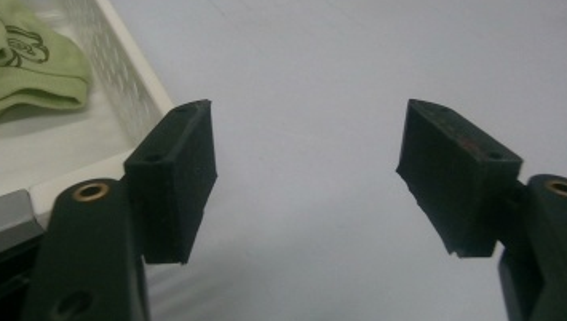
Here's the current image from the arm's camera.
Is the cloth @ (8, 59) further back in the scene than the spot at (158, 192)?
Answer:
Yes.
